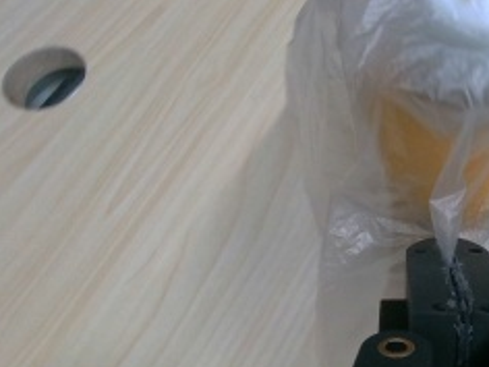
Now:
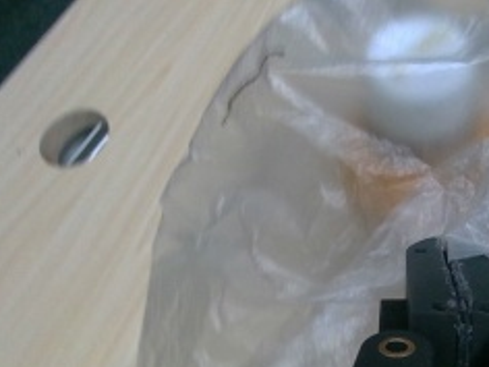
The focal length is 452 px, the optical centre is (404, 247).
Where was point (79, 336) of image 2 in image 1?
[30, 307]
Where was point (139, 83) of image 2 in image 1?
[127, 24]
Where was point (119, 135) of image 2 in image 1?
[98, 78]
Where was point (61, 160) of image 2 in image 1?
[28, 103]
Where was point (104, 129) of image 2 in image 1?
[80, 73]
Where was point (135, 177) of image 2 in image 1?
[113, 128]
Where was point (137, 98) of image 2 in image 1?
[123, 40]
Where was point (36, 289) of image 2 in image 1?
out of view
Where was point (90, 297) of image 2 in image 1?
[46, 262]
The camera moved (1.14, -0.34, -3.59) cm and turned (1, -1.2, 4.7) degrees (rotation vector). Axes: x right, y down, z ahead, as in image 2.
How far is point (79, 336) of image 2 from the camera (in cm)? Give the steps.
Same point in image 1: (30, 307)
Lens distortion: too large to triangulate
Depth by eye ≈ 26.6 cm
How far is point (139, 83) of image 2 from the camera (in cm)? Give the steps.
Same point in image 1: (127, 24)
Lens distortion: small
With the camera's turn undone = (127, 24) rotated by (-1, 1.2, -4.7) degrees = (125, 59)
Parallax in y = 59 − 83 = -24 px
Pixels from centre = 59 − 247 = -188 px
Depth = (focal length × move down − pixels from centre × move ahead) ÷ parallax = (452 × (-0.34) − (-188) × (-3.59)) ÷ (-24) = (-153.68 − 674.92) ÷ (-24) = -828.6 ÷ (-24) = 34.5 cm
